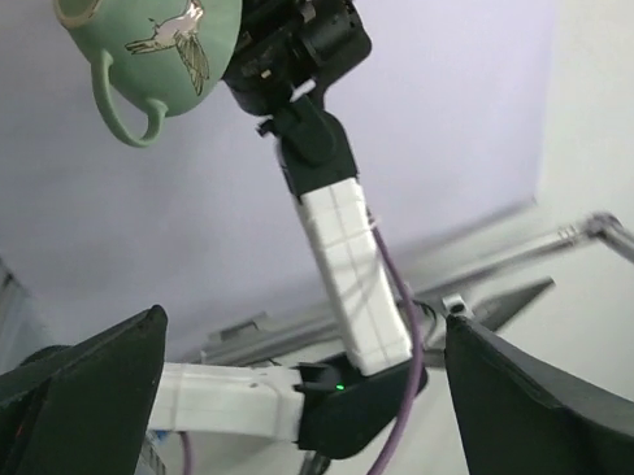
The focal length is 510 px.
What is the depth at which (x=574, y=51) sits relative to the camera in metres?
0.81

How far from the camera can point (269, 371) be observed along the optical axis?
1.575ft

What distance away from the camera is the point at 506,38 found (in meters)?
0.76

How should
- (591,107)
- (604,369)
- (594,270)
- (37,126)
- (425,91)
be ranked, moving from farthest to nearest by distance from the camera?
(604,369) → (594,270) → (591,107) → (425,91) → (37,126)

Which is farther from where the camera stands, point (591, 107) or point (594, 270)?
point (594, 270)

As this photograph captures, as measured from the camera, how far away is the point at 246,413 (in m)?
0.45

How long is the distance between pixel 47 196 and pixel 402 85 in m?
0.50

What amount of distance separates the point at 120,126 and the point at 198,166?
1.446ft

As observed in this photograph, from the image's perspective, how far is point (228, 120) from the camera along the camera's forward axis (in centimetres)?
67.4

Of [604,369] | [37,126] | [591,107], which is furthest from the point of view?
[604,369]

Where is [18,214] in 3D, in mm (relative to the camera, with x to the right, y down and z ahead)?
(-382, -29, 654)

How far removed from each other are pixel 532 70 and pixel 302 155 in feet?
1.81

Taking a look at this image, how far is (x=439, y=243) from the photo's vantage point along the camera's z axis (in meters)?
0.93

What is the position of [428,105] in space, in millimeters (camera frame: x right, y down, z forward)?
(167, -197, 769)

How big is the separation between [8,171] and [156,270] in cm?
22.9

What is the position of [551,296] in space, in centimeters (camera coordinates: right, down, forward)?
(52.8, 13.3, 112.7)

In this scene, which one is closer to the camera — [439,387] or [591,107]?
[591,107]

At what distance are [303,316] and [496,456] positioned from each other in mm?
764

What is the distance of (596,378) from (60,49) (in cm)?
144.8

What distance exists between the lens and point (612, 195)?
100.2cm

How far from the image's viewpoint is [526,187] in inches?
36.39

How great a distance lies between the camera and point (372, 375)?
45.5cm

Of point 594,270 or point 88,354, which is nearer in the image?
point 88,354
